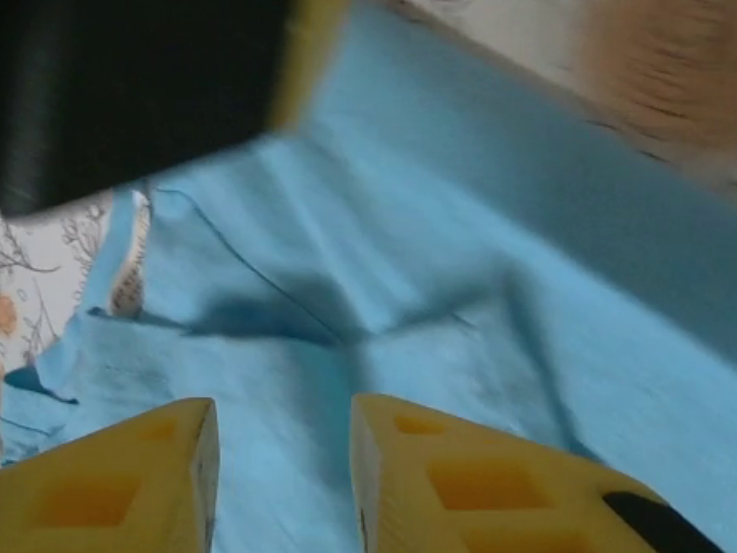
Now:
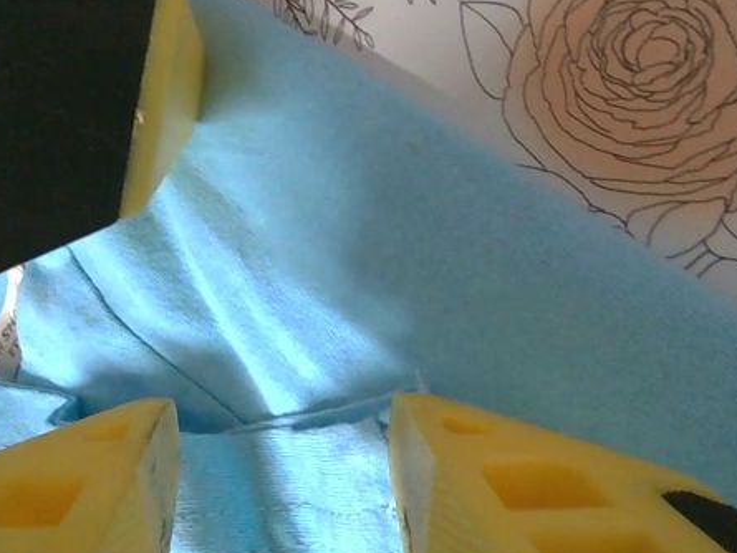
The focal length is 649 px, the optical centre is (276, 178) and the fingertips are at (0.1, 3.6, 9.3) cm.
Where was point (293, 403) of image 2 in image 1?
[384, 315]
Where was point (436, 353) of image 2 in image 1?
[514, 272]
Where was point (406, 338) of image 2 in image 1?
[485, 261]
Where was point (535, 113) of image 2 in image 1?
[595, 79]
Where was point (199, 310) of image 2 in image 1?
[309, 247]
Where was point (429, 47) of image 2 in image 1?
[512, 30]
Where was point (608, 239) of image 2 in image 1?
[656, 177]
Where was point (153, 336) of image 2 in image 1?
[267, 269]
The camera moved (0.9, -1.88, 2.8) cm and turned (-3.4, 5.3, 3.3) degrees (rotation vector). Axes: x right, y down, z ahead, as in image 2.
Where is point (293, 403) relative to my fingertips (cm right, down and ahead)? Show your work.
Match in image 1: (384, 315)
Lens distortion: small
Without the rotation = (384, 315) rotated by (3.4, -5.3, -3.3) degrees = (329, 269)
Shift in y = 269 - 403 = -134 px
Pixels from centre = 269 - 178 = 91 px
Depth = (focal length · move down - pixels from centre · move ahead) / shift = (649 · (-1.88) - 91 · 2.8) / (-134) = (-1220.12 - 254.8) / (-134) = -1474.92 / (-134) = 11.0 cm
Right of the camera = (x - centre x) · depth / focal length = (293 - 276) · 11.0 / 649 = 0.3 cm
Down from the camera = (y - centre y) · depth / focal length = (403 - 178) · 11.0 / 649 = 3.8 cm
From the fingertips = (right, down, depth) - fingertips = (0.3, 3.8, 11.0) - (0.1, 3.6, 9.3) = (0.2, 0.2, 1.7) cm
Between the fingers? maybe
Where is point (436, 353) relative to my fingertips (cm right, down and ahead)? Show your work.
Match in image 1: (514, 272)
Lens distortion: small
Without the rotation = (514, 272) rotated by (3.4, -5.3, -3.3) degrees = (450, 219)
Shift in y = 219 - 353 = -134 px
Pixels from centre = 219 - 178 = 41 px
Depth = (focal length · move down - pixels from centre · move ahead) / shift = (649 · (-1.88) - 41 · 2.8) / (-134) = (-1220.12 - 114.8) / (-134) = -1334.92 / (-134) = 10.0 cm
Right of the camera = (x - centre x) · depth / focal length = (436 - 276) · 10.0 / 649 = 2.5 cm
Down from the camera = (y - centre y) · depth / focal length = (353 - 178) · 10.0 / 649 = 2.7 cm
From the fingertips = (right, down, depth) - fingertips = (2.5, 2.7, 10.0) - (0.1, 3.6, 9.3) = (2.4, -0.9, 0.7) cm
Between the fingers? maybe
